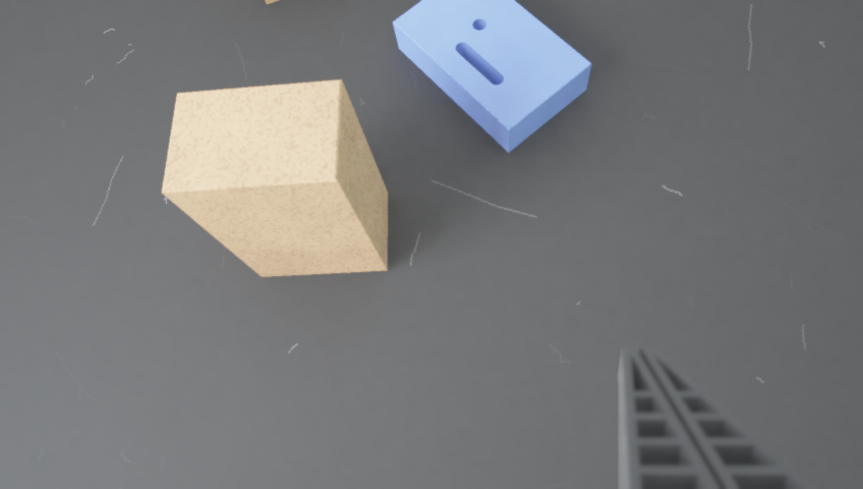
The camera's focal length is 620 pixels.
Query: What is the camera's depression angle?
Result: 68°.
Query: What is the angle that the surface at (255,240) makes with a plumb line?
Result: 0°.
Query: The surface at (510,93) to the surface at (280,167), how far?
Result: 0.15 meters.
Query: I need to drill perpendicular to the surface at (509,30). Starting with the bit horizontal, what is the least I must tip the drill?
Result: 90°.
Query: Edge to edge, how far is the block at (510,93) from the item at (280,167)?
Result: 0.07 meters.
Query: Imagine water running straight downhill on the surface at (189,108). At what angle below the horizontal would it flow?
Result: 0°.
